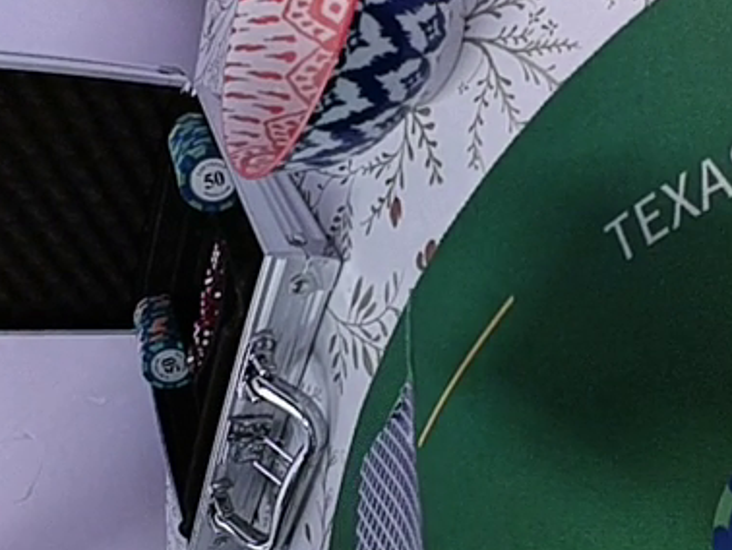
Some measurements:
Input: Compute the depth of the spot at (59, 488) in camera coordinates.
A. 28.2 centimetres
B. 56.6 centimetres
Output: B.
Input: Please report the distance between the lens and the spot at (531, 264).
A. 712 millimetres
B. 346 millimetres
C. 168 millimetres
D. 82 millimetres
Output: C.
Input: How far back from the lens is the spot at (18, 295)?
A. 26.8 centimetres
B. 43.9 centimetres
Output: B.
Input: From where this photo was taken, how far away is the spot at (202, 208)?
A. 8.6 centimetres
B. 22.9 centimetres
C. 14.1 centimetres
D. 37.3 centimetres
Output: D.
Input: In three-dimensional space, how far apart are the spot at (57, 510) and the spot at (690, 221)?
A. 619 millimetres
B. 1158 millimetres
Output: A.
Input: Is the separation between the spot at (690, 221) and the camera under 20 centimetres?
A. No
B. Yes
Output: B.
